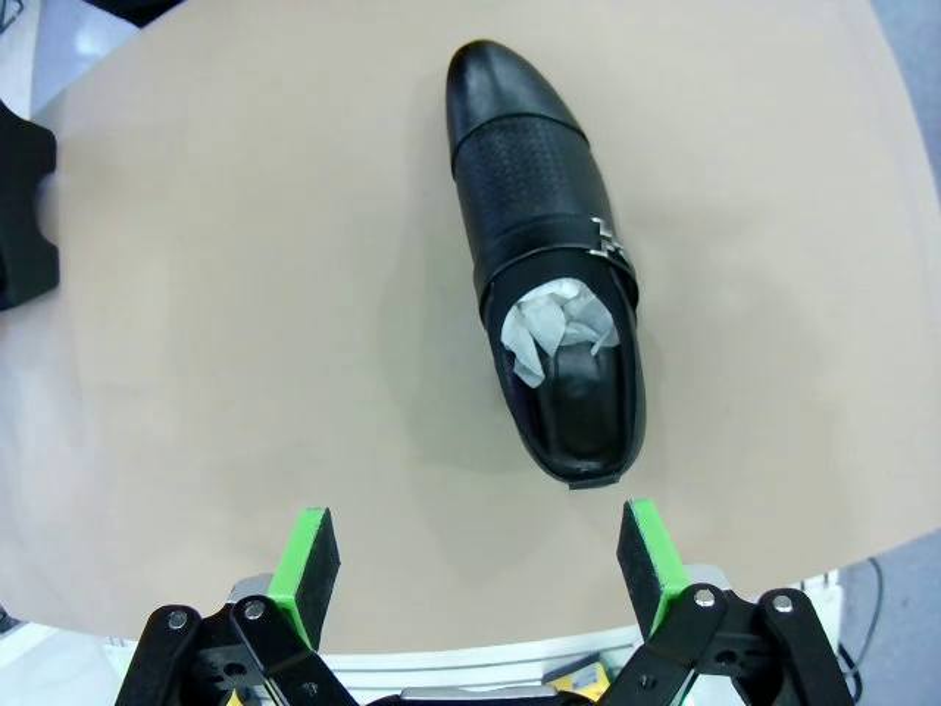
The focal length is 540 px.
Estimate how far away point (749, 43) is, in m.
0.287
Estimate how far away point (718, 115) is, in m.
0.301
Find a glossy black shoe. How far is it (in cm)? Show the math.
Position in the image: (531, 187)
Endpoints: (473, 277), (621, 246)
Size in the image = √((621 - 473)² + (277 - 246)²) = 151 px
True size ≈ 7.7 cm
Depth = focal length × true size / size in the image = 540 × 7.7 / 151 = 27.5 cm
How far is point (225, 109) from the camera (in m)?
0.357
